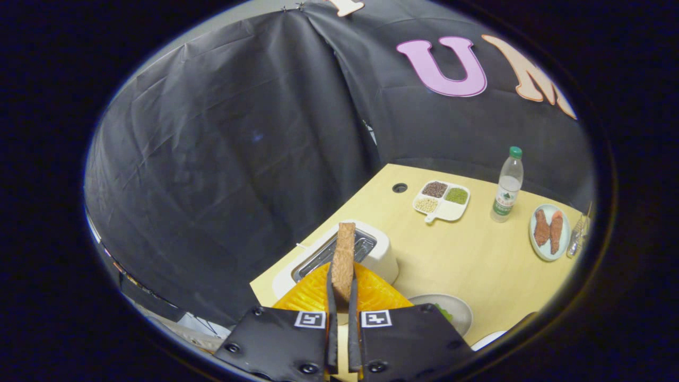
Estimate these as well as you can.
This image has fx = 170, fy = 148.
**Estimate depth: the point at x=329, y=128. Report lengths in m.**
approximately 0.704 metres

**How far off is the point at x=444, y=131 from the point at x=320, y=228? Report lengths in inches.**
approximately 24.2 inches

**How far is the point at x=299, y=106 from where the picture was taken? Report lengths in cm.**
approximately 60.9 centimetres

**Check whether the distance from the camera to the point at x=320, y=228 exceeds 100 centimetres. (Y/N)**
N

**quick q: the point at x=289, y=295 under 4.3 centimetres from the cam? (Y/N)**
N

